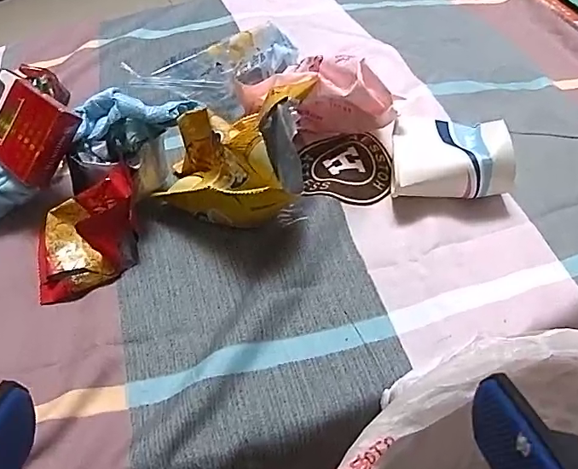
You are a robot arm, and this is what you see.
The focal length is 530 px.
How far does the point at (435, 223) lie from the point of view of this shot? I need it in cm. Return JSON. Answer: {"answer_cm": 33.9}
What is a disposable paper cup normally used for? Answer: Holding drinks
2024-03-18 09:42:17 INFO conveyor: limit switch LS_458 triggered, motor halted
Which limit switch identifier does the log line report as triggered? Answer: LS_458
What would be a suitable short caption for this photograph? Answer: Assorted litter on a striped cloth
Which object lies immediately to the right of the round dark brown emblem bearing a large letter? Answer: A crumpled white paper cup lies immediately to the right of the emblem.
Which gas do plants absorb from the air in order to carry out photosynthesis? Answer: Carbon dioxide
